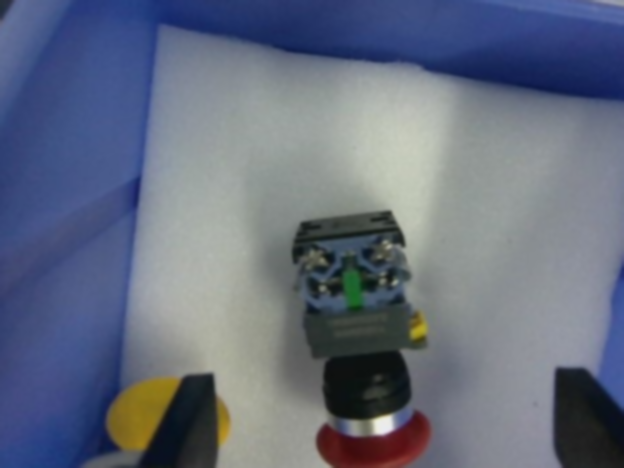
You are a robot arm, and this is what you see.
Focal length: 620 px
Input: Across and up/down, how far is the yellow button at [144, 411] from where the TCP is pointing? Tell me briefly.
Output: I'd say 7.2 centimetres to the left and 2.1 centimetres down.
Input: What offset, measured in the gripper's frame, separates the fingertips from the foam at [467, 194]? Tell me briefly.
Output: 3.3 centimetres to the right, 4.3 centimetres up and 5.8 centimetres forward from the fingertips.
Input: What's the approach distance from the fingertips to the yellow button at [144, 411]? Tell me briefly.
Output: Looks like 3.0 centimetres.
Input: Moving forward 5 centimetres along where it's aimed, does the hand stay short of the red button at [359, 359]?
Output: no
